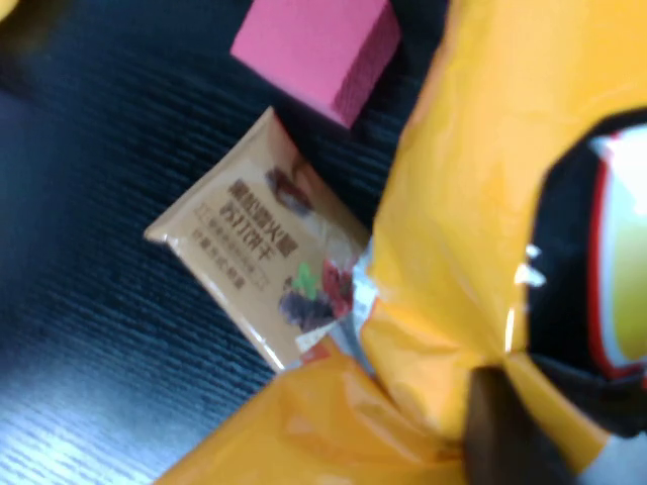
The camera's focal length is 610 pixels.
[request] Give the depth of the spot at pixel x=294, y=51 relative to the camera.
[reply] about 20cm
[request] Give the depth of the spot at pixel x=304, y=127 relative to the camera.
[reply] about 23cm
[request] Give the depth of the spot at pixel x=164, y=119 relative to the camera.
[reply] about 24cm
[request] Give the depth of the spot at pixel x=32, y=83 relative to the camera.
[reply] about 25cm
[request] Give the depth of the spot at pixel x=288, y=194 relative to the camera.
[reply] about 22cm
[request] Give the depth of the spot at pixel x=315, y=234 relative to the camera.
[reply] about 21cm
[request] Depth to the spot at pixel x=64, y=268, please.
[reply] about 25cm
